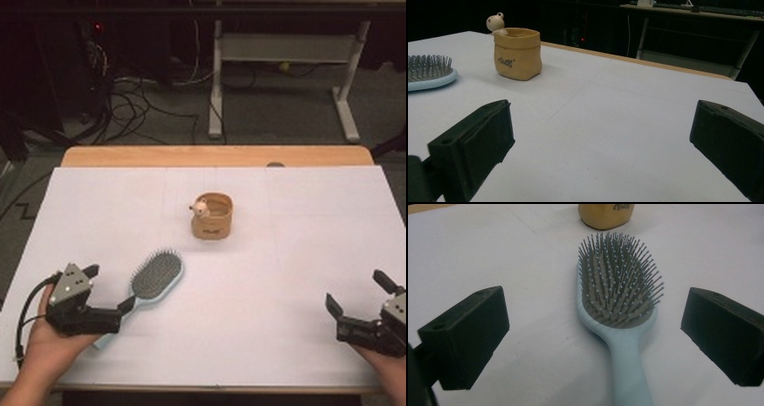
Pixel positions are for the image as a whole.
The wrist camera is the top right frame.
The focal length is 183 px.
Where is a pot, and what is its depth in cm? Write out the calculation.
Location: (518, 52)
Edges: (495, 54), (540, 54)
Apparent size = 540 - 495 = 45 px
Real size ≈ 7.7 cm
Depth = focal length · real size / apparent size = 183 · 7.7 / 45 = 31.3 cm
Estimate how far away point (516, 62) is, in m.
0.308
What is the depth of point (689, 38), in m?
1.526
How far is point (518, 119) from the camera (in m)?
0.234
